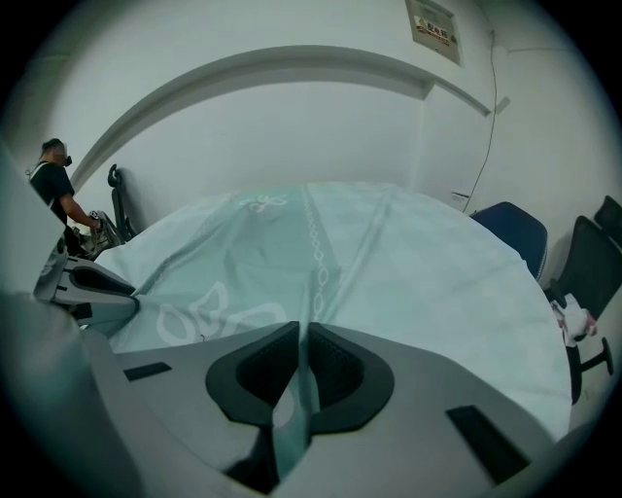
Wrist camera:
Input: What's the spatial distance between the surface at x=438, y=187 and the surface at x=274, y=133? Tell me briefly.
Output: Looks like 48.7in.
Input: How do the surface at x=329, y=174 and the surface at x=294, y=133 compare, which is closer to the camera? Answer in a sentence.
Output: Pretty sure it's the surface at x=294, y=133.
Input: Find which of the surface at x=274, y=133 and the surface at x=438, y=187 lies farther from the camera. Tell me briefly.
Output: The surface at x=438, y=187, by depth.
